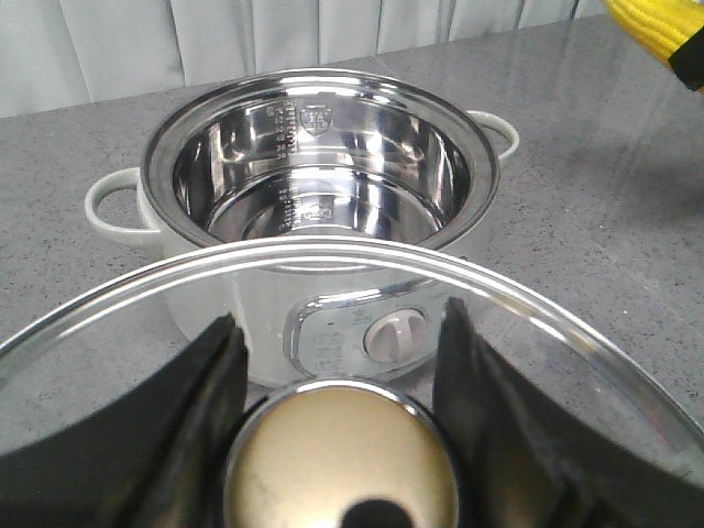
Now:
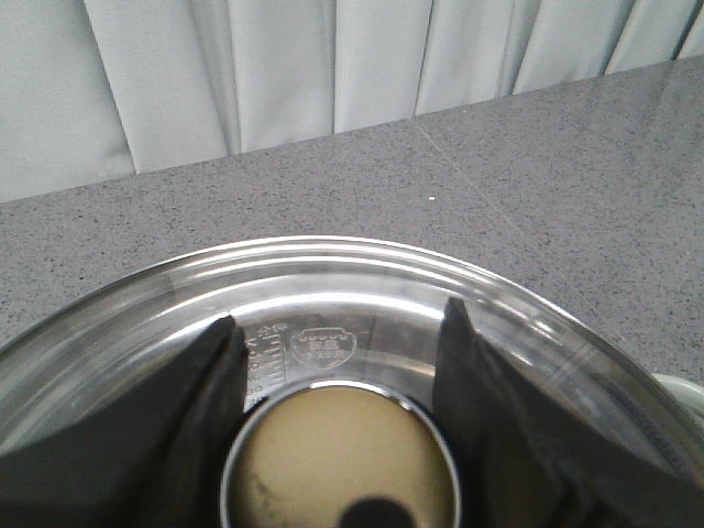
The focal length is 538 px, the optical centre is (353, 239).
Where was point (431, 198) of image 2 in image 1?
hidden
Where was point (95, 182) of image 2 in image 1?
[159, 91]
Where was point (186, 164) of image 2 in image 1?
[219, 82]
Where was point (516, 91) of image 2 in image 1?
[451, 38]
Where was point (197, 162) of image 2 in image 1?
[226, 81]
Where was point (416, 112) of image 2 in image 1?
[377, 51]
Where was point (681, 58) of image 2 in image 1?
[576, 18]
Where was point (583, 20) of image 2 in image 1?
out of view
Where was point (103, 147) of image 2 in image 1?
[166, 66]
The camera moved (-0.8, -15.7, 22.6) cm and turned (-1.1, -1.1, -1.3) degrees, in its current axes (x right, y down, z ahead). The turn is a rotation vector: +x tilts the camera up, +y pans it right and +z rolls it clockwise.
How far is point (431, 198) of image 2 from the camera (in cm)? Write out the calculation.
Match in image 1: hidden, so can't triangulate
Depth ≈ 47.0 cm
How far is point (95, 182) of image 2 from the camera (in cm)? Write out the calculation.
Match in image 1: (159, 91)
Lens distortion: small
Corrected for the turn = (159, 91) rotated by (1.1, 1.1, 1.3) degrees = (173, 77)
Disparity in y = 77 − 182 = -105 px
Pixels from centre = 77 − 239 = -162 px
Depth = (focal length × move down − pixels from centre × move ahead) / disparity = (538 × (-15.7) − (-162) × 22.6) / (-105) = (-8446.6 − (-3661.2)) / (-105) = -4785.4 / (-105) = 45.6 cm
